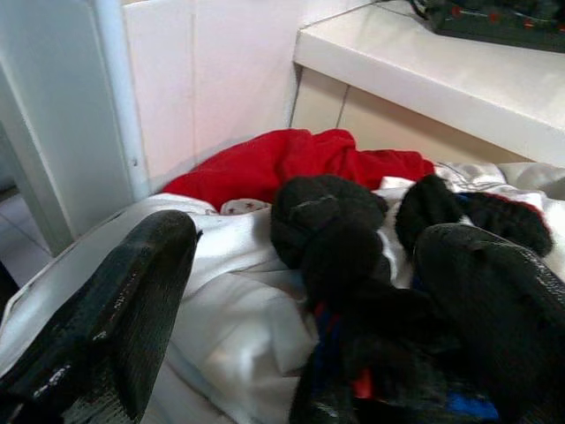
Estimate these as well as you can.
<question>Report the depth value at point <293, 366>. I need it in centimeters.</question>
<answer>Its depth is about 13 cm.</answer>
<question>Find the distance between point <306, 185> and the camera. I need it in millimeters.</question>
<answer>Somewhere near 167 mm.</answer>
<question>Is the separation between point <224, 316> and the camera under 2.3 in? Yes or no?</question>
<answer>No</answer>
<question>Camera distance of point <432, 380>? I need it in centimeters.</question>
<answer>Point <432, 380> sits about 10 cm away.</answer>
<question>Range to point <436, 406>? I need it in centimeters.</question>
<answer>Depth: 10 cm.</answer>
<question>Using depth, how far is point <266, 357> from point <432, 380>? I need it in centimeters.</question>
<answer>roughly 6 cm</answer>
